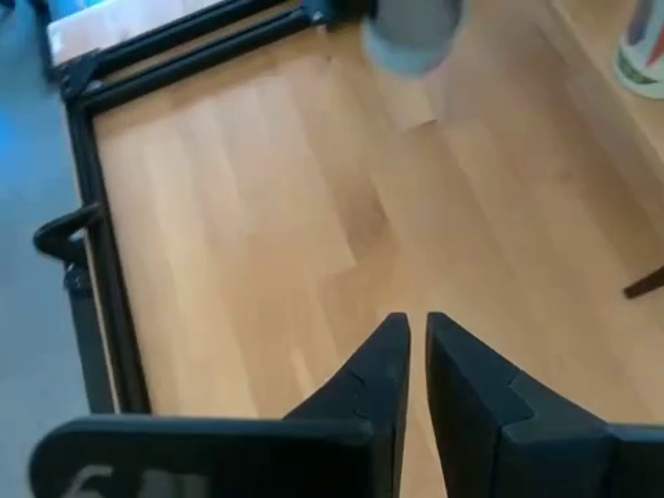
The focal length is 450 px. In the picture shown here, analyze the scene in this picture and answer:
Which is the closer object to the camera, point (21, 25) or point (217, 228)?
point (217, 228)

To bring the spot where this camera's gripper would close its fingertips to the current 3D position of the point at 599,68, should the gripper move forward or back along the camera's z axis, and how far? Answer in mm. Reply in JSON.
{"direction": "forward", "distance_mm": 201}

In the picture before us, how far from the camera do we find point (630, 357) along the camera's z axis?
0.378m

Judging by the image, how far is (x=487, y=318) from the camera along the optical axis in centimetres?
41.7

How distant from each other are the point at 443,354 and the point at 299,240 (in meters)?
0.409

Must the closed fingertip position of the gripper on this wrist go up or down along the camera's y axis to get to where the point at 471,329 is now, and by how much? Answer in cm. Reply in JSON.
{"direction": "down", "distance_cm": 5.7}

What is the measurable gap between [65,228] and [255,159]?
0.218 metres

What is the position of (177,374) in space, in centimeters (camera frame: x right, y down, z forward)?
(-15.6, 12.8, 46.9)

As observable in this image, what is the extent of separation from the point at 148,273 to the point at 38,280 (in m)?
1.302

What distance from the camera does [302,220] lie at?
492mm

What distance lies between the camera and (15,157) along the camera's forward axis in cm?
176.1

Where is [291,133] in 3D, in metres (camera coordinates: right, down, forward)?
(-0.046, -0.135, 0.529)

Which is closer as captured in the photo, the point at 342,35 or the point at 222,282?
the point at 222,282

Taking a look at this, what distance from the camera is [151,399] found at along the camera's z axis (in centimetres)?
46.7

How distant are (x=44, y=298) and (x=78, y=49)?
1.161 metres

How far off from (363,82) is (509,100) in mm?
170

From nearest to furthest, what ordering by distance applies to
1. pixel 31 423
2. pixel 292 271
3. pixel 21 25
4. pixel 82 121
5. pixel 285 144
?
pixel 292 271
pixel 285 144
pixel 82 121
pixel 31 423
pixel 21 25

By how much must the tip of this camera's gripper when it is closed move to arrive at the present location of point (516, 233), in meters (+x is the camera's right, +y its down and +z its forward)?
(0.166, -0.036, 0.327)

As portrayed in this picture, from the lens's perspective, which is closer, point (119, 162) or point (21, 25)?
point (119, 162)

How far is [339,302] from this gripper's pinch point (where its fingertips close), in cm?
34.8

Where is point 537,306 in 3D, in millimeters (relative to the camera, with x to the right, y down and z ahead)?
(196, 55, 410)

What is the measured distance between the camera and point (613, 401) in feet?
1.216

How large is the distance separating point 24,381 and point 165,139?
127.1 cm

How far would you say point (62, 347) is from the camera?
4.777ft

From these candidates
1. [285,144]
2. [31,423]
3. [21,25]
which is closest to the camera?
[285,144]

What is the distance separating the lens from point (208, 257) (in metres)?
0.503

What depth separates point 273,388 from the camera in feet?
1.454
